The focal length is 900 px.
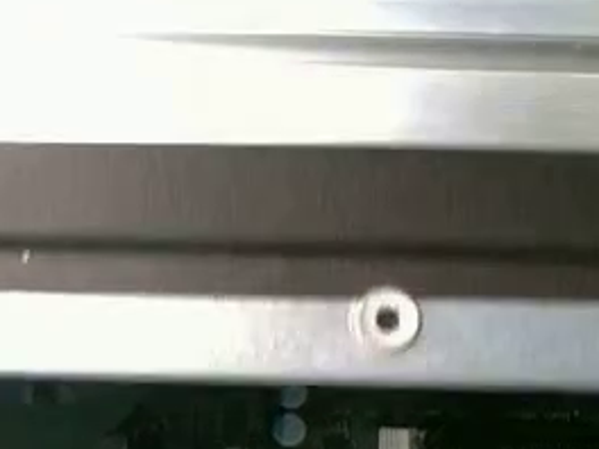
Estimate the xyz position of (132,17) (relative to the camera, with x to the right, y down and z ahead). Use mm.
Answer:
(-44, -55, 260)

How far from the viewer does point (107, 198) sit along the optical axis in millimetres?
74

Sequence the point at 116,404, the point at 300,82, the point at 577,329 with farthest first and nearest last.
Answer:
the point at 300,82 → the point at 116,404 → the point at 577,329

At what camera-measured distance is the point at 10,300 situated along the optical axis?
0.247ft

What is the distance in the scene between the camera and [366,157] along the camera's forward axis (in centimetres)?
7.0

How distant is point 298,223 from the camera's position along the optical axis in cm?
7.1

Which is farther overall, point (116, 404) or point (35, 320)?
point (116, 404)

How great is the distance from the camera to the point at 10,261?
7.5cm

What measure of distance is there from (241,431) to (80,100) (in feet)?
0.334

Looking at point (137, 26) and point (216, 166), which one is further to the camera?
point (137, 26)

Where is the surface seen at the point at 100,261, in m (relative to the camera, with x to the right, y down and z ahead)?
(-0.015, 0.003, 0.074)

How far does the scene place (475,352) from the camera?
6.8 centimetres

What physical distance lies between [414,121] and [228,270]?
18.0 centimetres

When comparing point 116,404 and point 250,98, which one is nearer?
point 116,404

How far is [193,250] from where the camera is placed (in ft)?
0.238

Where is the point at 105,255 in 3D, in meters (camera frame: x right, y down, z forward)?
(-0.015, 0.003, 0.074)

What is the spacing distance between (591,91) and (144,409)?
142mm

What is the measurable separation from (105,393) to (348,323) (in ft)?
0.332

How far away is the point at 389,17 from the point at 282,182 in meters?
0.186

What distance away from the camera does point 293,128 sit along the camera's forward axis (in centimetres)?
25.0

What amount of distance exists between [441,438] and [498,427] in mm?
14

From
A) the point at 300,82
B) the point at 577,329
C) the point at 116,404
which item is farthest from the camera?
the point at 300,82

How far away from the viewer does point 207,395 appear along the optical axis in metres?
0.224
